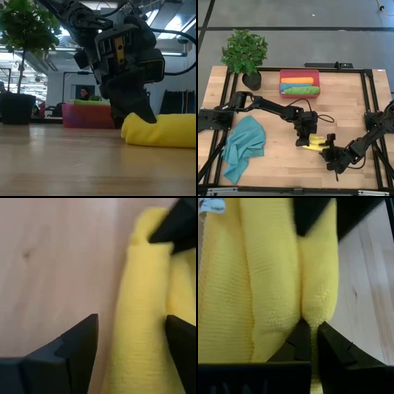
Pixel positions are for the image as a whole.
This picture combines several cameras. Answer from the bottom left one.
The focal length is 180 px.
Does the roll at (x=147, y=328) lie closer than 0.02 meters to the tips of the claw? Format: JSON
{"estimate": true}
